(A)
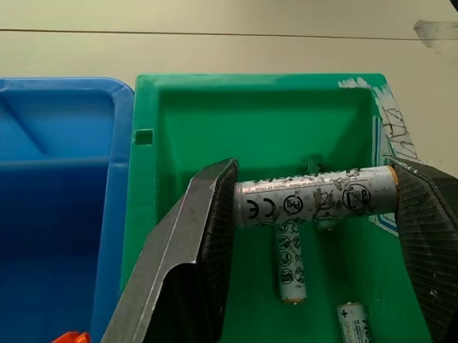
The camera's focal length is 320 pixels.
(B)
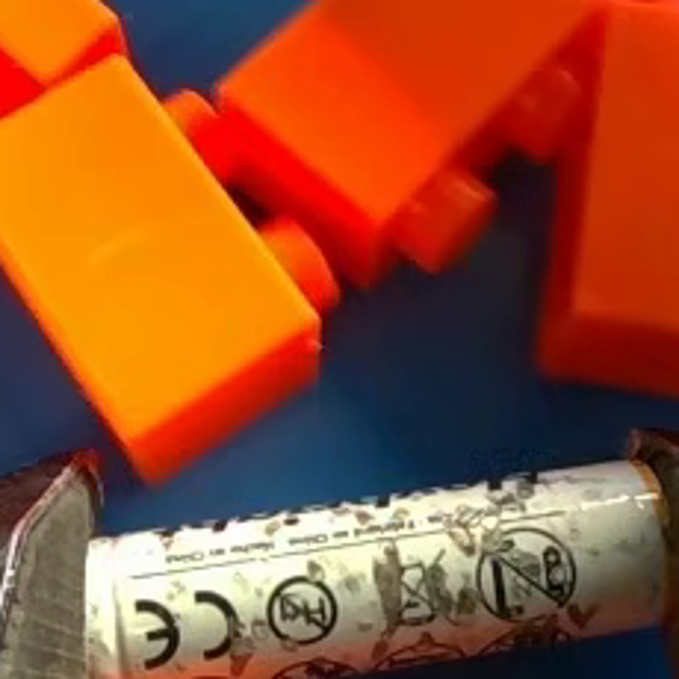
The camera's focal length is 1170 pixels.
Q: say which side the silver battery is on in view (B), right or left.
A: right
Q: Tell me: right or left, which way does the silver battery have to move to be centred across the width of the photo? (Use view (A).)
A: left
